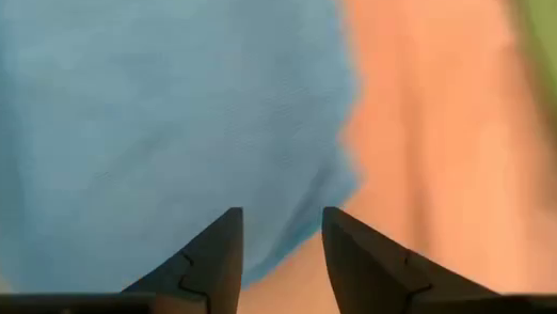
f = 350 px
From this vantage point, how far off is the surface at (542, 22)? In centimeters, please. 18cm
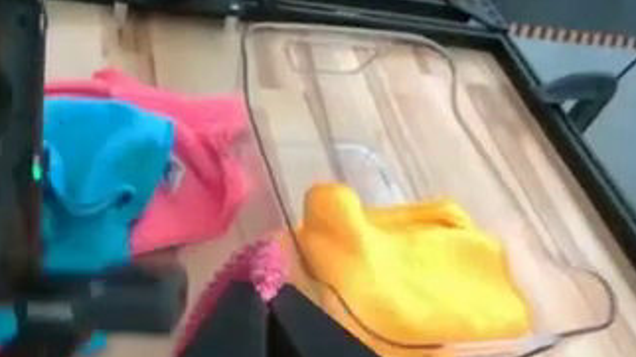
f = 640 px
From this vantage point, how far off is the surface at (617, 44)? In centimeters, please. 299cm
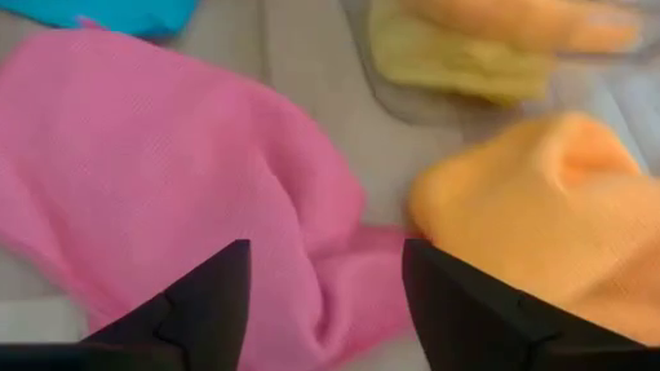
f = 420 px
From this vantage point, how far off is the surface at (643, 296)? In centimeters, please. 19cm
